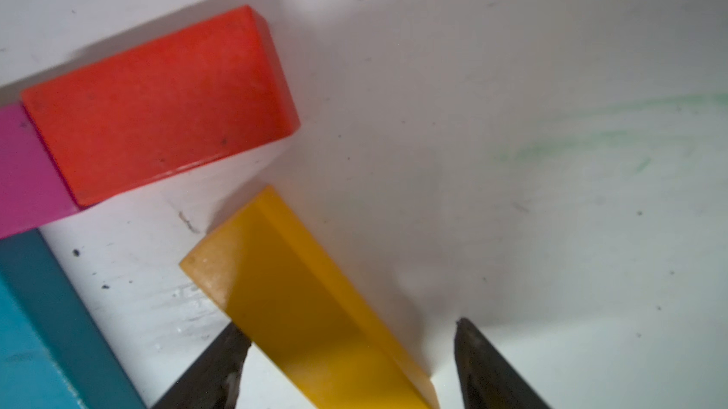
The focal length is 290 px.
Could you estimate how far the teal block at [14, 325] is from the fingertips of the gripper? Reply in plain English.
About 9.6 cm straight-line.

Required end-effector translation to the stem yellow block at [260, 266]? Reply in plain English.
2.3 cm to the left, 3.2 cm up and 0.5 cm back to reach the stem yellow block at [260, 266].

